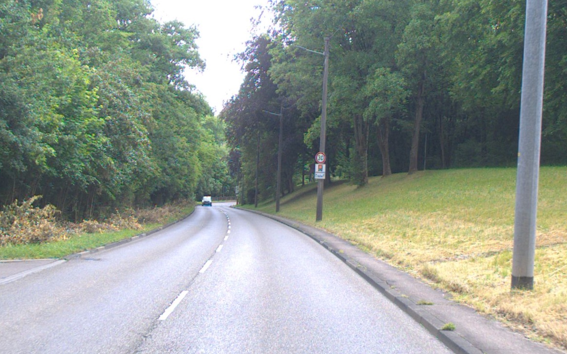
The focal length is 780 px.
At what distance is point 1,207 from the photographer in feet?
88.0

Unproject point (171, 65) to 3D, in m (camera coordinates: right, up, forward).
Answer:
(-9.58, 9.13, 67.78)

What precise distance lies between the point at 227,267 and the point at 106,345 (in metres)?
9.01

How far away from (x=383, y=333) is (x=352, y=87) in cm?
4734

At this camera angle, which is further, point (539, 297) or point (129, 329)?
point (539, 297)

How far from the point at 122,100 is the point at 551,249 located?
2131cm

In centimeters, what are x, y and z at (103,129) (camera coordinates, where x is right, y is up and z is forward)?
(-739, 184, 3227)

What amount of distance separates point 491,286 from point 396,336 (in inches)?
148

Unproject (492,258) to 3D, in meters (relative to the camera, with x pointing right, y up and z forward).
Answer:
(4.13, -1.53, 15.36)

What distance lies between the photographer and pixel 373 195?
52.5 meters

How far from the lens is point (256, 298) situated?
1210 cm

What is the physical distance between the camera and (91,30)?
41631mm

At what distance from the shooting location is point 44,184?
96.7 ft

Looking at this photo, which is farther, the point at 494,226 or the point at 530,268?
the point at 494,226

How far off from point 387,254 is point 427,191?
69.0 ft

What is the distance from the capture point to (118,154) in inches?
1348

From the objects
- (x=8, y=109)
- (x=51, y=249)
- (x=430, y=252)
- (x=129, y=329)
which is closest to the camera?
(x=129, y=329)

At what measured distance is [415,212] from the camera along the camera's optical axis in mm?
32996

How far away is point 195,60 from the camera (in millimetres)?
75349

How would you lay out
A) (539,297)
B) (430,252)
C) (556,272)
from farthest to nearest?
(430,252), (556,272), (539,297)

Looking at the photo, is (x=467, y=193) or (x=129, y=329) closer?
(x=129, y=329)

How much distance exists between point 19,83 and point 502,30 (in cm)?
3542

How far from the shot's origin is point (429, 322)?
9.50 metres
